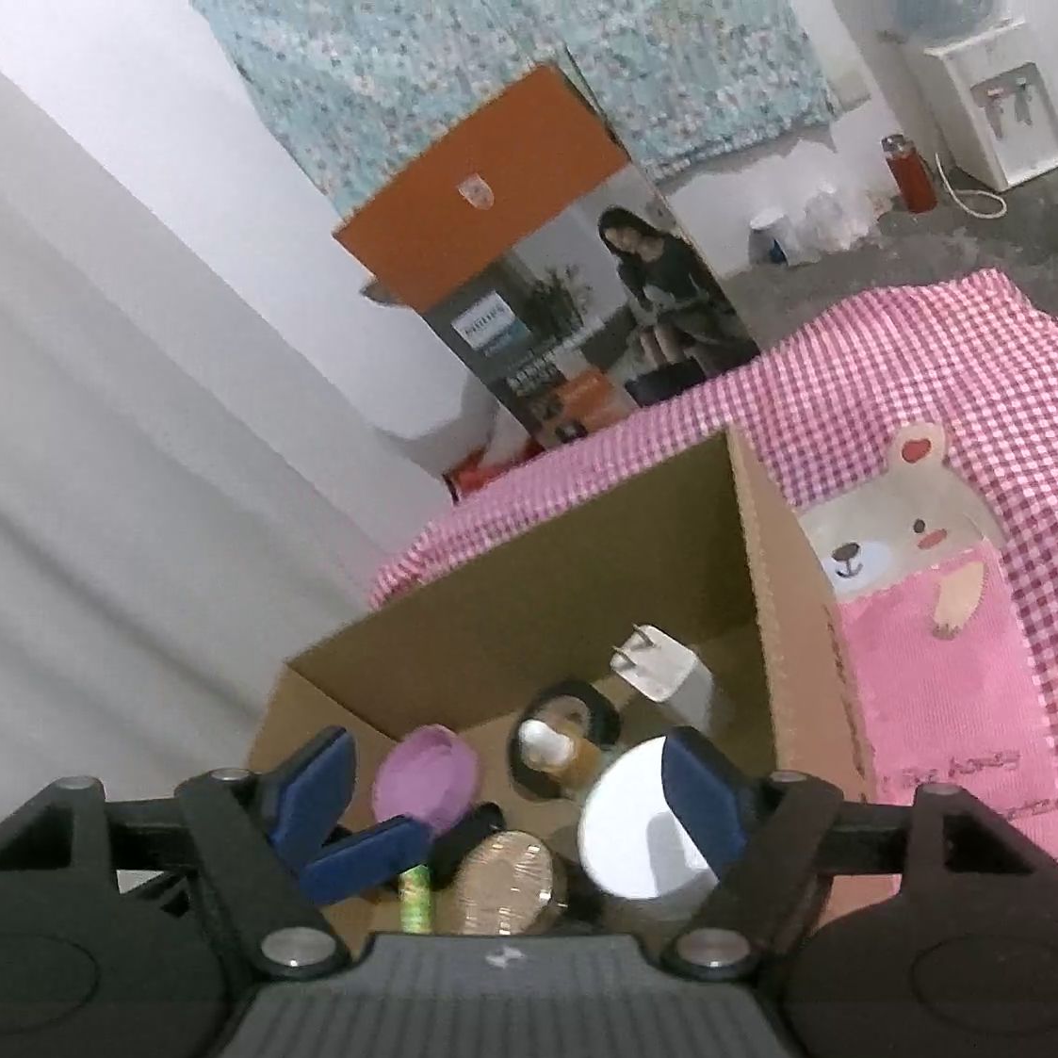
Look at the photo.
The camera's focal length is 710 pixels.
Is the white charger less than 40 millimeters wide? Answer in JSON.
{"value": true}

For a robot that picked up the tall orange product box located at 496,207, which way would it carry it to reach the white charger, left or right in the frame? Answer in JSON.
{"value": "right"}

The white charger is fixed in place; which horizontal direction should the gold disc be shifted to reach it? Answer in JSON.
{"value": "right"}

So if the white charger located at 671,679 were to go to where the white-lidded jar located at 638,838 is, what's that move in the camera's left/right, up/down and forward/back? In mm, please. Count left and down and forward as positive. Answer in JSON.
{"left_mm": 35, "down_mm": 28, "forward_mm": -116}

